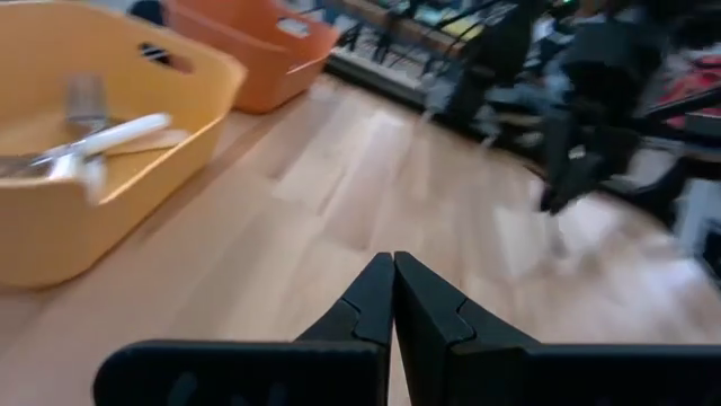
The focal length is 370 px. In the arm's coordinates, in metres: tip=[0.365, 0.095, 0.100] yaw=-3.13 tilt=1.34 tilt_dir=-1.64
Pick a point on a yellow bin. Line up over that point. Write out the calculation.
Yellow bin: pixel (65, 38)
Spot straight below the gripper: below the image
Gap right in the image ~ -0.230 m
Gap up in the image ~ 0.215 m
Image right, in the arm's axes = (cos(yaw), sin(yaw)) = (cos(-3.13), sin(-3.13)) = (-1.000, -0.012)
Image up, in the arm's axes = (-sin(yaw), cos(yaw)) = (0.012, -1.000)
Move = gap right * image right + gap up * image up = -0.230 * (-1.000, -0.012) + 0.215 * (0.012, -1.000) = (0.233, -0.212) m
Goal = tip + move = (0.365, 0.095) + (0.233, -0.212) = (0.598, -0.117) m
Distance to move = sqrt(0.233**2 + (-0.212)**2) = 0.315 m
Already lined up (within 0.02 m)? 0.315 >= 0.02, so no
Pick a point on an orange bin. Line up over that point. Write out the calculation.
Orange bin: pixel (261, 50)
Spot straight below the gripper: below the image
Gap right in the image ~ -0.104 m
Gap up in the image ~ 0.293 m
Image right, in the arm's axes = (cos(yaw), sin(yaw)) = (cos(-3.13), sin(-3.13)) = (-1.000, -0.012)
Image up, in the arm's axes = (-sin(yaw), cos(yaw)) = (0.012, -1.000)
Move = gap right * image right + gap up * image up = -0.104 * (-1.000, -0.012) + 0.293 * (0.012, -1.000) = (0.108, -0.292) m
Goal = tip + move = (0.365, 0.095) + (0.108, -0.292) = (0.473, -0.197) m
Distance to move = sqrt(0.108**2 + (-0.292)**2) = 0.311 m
Already lined up (within 0.02 m)? 0.311 >= 0.02, so no
